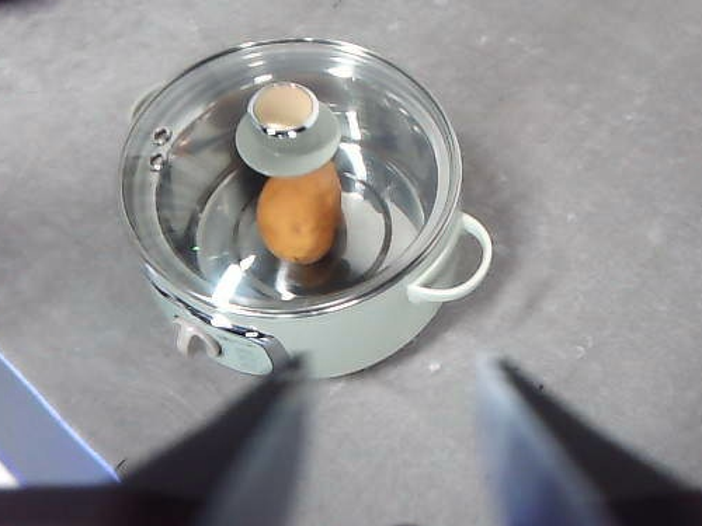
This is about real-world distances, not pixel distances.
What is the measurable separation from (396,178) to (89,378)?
302mm

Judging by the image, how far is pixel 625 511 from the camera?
0.068 meters

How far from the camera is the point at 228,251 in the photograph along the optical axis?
540 mm

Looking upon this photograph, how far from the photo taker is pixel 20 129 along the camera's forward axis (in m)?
0.679

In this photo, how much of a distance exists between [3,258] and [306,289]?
0.291 meters

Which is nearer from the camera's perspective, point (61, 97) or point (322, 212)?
point (322, 212)

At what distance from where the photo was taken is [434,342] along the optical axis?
52.9 centimetres

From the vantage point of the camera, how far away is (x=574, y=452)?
0.088 m

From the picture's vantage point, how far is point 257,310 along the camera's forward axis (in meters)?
0.406

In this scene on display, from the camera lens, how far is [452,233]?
1.435 feet

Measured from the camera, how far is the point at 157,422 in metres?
0.518

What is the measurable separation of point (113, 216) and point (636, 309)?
48.3 cm

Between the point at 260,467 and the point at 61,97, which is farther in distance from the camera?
the point at 61,97

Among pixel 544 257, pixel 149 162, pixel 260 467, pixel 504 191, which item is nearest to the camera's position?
pixel 260 467

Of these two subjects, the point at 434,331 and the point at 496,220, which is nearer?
the point at 434,331

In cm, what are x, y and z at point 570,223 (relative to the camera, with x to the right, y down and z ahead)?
(20.4, -3.6, 57.3)

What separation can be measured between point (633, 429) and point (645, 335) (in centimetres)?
8.1

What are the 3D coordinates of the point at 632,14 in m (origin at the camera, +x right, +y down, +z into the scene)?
(0.320, -0.284, 0.697)

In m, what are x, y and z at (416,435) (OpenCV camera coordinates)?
(0.051, 0.134, 0.494)

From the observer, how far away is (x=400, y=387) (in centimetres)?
51.4

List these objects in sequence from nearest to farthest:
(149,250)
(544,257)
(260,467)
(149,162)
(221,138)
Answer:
(260,467) → (149,250) → (149,162) → (221,138) → (544,257)

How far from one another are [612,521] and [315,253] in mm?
429

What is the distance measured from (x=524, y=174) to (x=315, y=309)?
0.299 m
